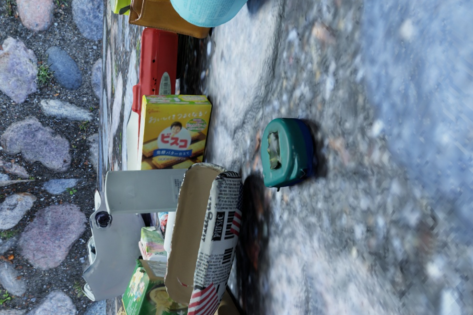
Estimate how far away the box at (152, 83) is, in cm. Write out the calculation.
Edge pixels: (148, 27), (138, 132)
Physical span ~ 16.2 cm
Span in pixels = sqrt((148 - 138)**2 + (132 - 27)**2) = 105 px
Focal length ~ 440 px
Depth = focal length * physical span / span in pixels = 440 * 16.2 / 105 = 67.9 cm
